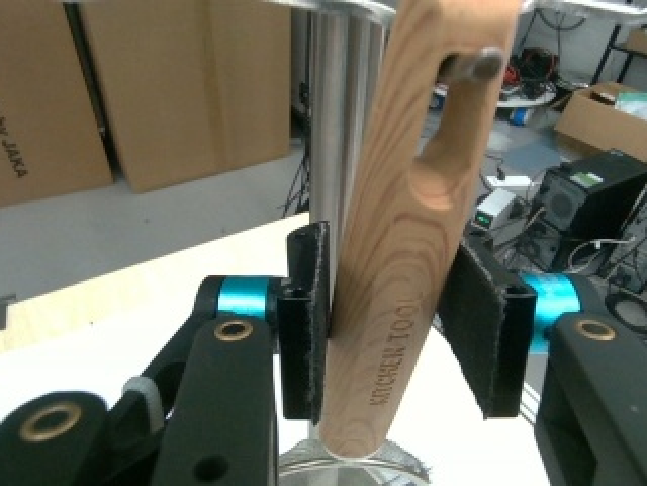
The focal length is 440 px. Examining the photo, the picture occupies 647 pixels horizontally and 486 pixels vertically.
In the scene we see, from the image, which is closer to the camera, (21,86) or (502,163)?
(21,86)

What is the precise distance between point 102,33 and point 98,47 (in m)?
0.047

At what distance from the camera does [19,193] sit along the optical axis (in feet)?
5.504

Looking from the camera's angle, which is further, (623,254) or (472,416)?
(623,254)

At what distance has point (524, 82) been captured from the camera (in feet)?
8.925

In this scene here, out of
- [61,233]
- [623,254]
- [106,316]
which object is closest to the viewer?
[106,316]

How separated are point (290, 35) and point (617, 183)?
1.348 meters

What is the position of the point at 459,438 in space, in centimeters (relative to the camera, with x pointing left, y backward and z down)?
(-13.2, -41.9, 18.9)

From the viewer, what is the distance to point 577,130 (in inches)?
90.58

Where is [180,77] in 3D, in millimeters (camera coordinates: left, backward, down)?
(532, -1663, -618)

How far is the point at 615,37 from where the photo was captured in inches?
101.28

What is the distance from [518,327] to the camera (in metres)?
0.070

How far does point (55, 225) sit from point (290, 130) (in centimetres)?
103.8

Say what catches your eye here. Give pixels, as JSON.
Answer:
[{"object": "wooden handle", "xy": [401, 231]}]

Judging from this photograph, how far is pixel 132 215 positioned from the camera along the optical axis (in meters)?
1.712

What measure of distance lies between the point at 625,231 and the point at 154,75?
174.6cm

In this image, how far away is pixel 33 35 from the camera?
1423 millimetres

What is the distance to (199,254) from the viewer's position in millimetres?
631
